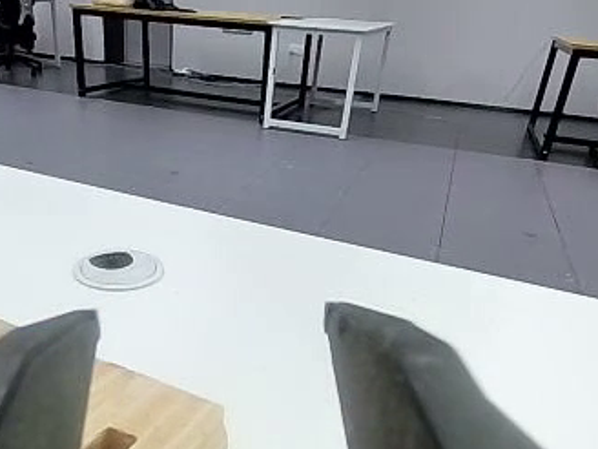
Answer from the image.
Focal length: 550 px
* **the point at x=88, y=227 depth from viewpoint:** 39.4 cm.
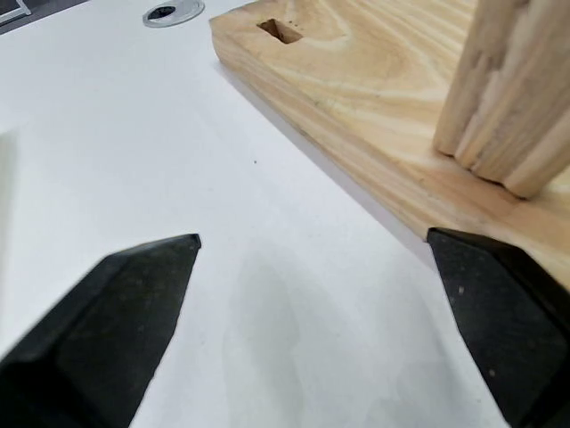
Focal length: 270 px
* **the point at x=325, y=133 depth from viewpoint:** 14.9 cm.
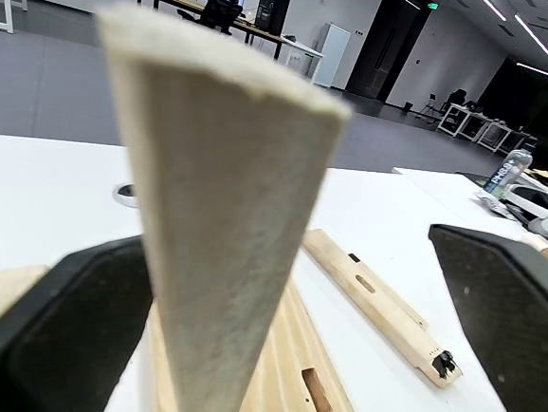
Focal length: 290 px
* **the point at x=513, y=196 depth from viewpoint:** 82.2 cm.
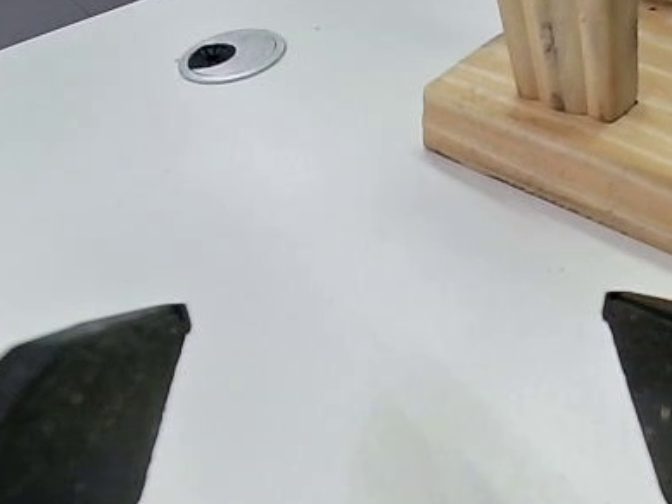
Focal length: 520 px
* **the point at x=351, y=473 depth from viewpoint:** 14.5 cm.
